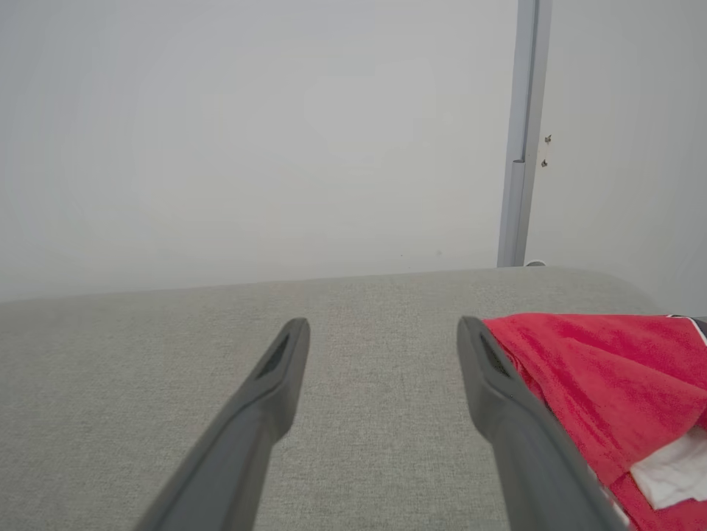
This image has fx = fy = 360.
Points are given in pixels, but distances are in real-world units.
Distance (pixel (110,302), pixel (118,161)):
9.5 inches
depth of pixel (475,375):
3.3 inches
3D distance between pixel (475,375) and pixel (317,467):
7.2 inches
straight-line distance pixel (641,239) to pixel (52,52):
40.2 inches
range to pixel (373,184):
23.1 inches
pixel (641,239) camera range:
26.2 inches
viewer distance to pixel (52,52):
20.1 inches
